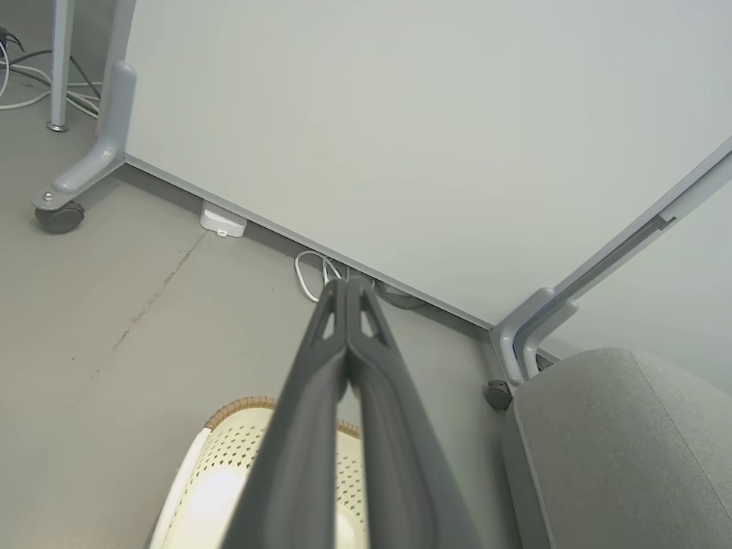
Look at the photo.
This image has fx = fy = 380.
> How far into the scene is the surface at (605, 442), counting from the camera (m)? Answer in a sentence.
The distance from the camera to the surface at (605, 442) is 0.521 m.
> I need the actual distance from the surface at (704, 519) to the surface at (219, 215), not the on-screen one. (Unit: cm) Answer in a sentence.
As the crow flies, the surface at (704, 519) to the surface at (219, 215) is 87.2 cm.
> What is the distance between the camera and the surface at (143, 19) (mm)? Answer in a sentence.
Seen from the camera, the surface at (143, 19) lies at a depth of 547 mm.
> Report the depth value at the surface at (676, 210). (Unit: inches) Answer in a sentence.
The z-distance from the camera to the surface at (676, 210) is 28.2 in.
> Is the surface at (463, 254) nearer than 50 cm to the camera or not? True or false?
false
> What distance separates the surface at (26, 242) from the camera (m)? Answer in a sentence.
The z-distance from the camera to the surface at (26, 242) is 0.555 m.
